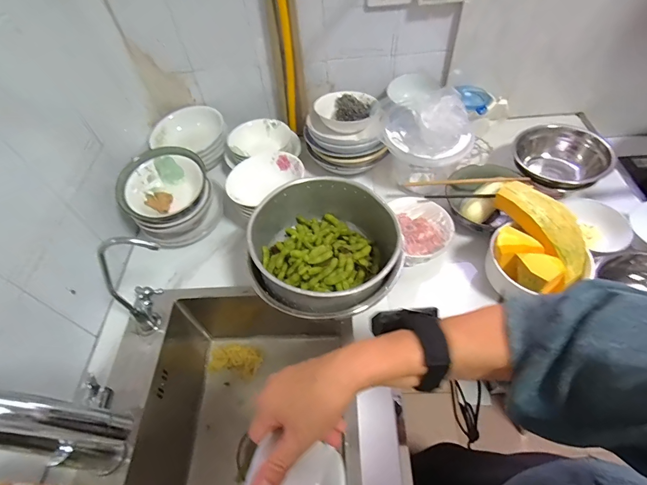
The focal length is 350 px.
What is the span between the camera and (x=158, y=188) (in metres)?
0.67

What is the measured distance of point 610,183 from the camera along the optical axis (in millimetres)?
748

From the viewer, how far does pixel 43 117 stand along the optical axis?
0.52 meters

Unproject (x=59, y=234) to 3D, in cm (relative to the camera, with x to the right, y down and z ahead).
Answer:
(-40.4, -1.3, 54.4)

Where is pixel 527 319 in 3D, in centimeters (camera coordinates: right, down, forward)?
(16.7, 6.3, 28.9)

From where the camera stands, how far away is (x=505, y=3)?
2.372 ft

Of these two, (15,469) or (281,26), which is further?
(281,26)

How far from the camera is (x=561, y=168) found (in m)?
0.76

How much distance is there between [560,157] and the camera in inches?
29.52

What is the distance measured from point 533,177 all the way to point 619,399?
55.7cm

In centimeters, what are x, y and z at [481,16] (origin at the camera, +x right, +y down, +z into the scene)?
(33.2, -47.8, 74.7)

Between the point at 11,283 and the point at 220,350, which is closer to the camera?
the point at 11,283

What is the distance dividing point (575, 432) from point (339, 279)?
13.07 inches

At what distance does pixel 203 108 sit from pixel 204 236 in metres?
0.33

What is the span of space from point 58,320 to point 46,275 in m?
0.07

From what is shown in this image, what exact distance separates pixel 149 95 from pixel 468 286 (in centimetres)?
81.3

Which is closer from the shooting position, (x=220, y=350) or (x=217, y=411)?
(x=217, y=411)

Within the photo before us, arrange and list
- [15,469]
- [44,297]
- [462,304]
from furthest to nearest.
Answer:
[462,304] → [44,297] → [15,469]

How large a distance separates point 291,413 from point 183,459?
498 mm

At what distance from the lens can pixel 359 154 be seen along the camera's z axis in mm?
746

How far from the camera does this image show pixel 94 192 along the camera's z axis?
0.62 m

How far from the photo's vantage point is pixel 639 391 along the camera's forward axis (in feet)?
0.71

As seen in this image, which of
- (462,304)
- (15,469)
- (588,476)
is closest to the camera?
(588,476)
